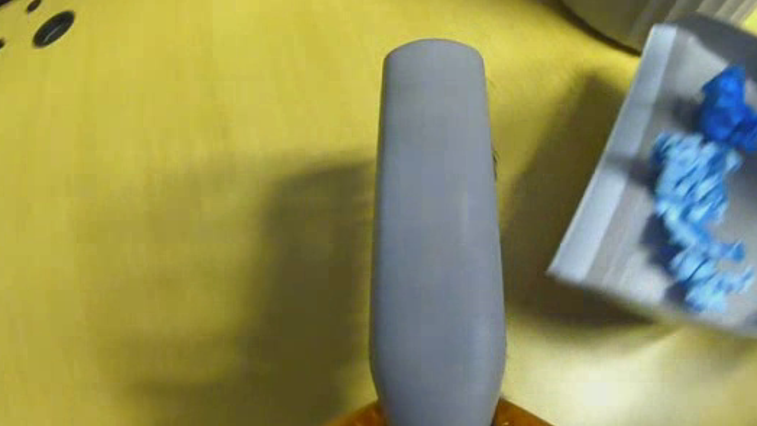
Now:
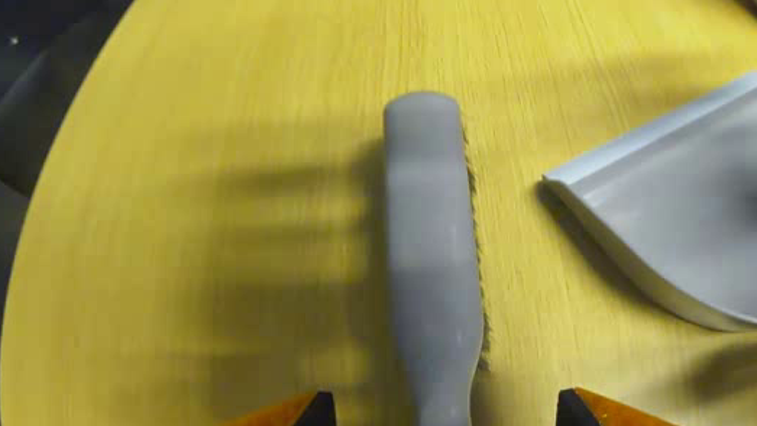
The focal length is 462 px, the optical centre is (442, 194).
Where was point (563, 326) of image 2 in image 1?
hidden
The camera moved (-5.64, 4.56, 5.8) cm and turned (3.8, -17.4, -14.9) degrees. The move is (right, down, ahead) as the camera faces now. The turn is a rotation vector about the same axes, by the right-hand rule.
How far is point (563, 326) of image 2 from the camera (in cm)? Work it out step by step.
Match in image 1: hidden, so can't triangulate
Depth by eye ~ 19.1 cm
